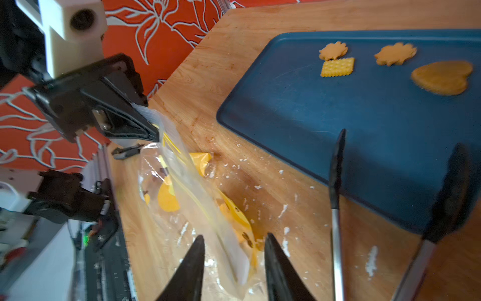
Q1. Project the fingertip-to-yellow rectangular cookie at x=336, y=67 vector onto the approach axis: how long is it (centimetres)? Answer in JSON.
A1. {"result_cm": 26.2}

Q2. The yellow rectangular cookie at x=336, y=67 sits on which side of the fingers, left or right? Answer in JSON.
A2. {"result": "right"}

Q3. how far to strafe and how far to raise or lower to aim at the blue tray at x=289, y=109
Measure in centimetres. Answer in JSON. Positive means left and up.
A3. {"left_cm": -9.9, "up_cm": 0.6}

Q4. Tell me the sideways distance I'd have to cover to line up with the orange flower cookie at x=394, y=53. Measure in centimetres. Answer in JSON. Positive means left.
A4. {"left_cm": -24.2}

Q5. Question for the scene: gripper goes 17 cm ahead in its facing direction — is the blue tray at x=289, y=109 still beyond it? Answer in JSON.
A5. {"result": true}

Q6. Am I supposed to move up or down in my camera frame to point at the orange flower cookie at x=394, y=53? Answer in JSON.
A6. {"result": "up"}

